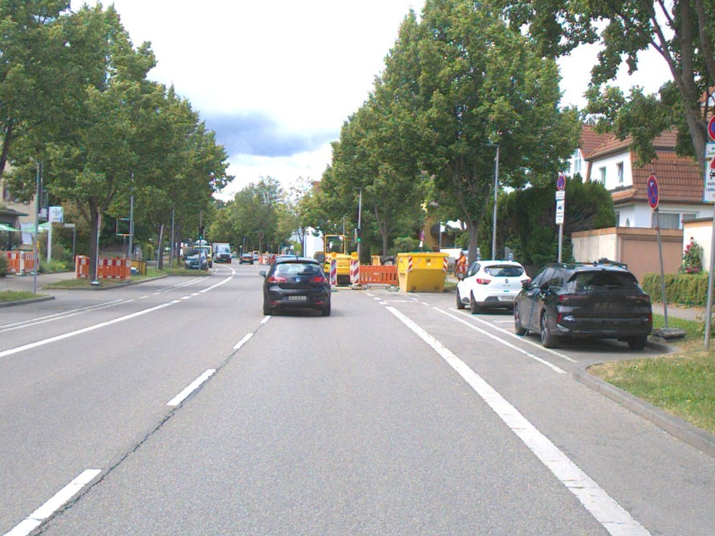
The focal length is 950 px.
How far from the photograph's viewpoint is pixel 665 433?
8.74m

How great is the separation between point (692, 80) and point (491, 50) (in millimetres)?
21637

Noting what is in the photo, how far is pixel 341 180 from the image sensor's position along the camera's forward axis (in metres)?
71.1

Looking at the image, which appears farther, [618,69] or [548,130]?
[548,130]

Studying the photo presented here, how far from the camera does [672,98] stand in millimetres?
18688

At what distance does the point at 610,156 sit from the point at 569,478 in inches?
1872

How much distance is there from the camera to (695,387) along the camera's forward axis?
10.7 metres

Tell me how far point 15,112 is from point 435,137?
1919 cm

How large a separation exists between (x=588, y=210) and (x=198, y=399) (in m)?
35.7

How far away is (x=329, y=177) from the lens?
241 ft

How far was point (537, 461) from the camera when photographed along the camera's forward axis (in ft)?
23.8

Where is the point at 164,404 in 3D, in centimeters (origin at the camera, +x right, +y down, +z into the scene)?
(-199, 134, 983)

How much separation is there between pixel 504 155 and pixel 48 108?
20768 mm

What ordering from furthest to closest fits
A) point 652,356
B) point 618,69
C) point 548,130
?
1. point 548,130
2. point 618,69
3. point 652,356

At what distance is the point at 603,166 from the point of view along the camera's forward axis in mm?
52894

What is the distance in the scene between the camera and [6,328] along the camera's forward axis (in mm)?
19415

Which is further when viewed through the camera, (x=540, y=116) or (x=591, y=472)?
(x=540, y=116)

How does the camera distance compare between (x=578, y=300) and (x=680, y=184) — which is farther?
(x=680, y=184)

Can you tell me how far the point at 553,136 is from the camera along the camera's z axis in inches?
1579

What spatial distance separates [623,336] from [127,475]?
466 inches

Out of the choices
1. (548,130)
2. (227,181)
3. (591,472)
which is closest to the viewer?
(591,472)

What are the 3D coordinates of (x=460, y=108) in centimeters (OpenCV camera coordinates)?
(458, -673, 4200)

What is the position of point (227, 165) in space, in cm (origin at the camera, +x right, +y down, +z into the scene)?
(-899, -676, 6565)
